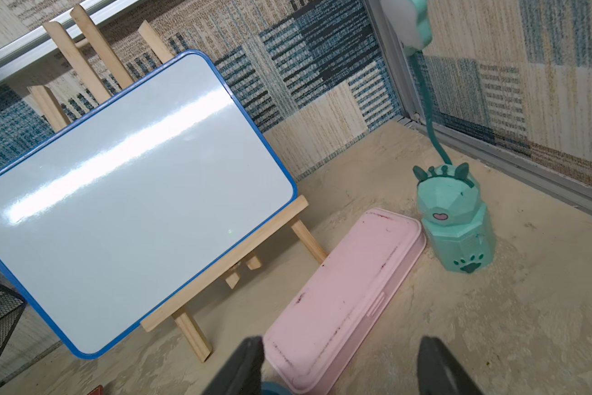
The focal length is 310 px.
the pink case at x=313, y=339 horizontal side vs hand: left
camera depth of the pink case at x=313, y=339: 29.6 cm
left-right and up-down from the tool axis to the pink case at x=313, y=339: 2.7 cm left, 17.0 cm down
